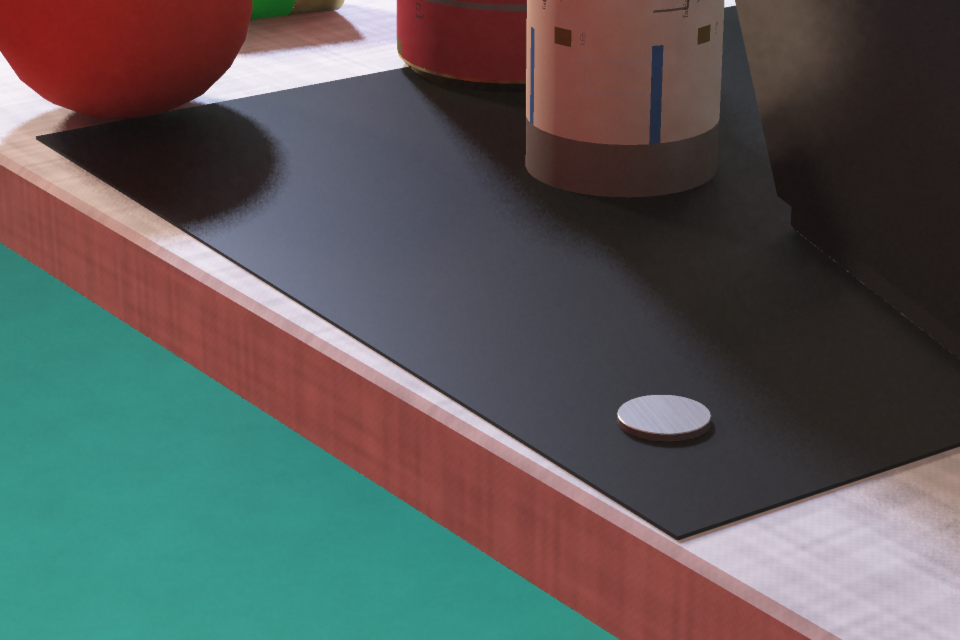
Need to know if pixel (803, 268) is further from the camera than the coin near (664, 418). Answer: Yes.
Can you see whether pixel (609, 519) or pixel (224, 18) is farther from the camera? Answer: Pixel (224, 18).
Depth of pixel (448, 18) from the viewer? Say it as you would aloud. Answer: Seven hundred twenty-six millimetres.
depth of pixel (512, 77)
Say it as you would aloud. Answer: Seven hundred twenty-seven millimetres.
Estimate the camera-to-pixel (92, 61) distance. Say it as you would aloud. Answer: Six hundred seventy-one millimetres.
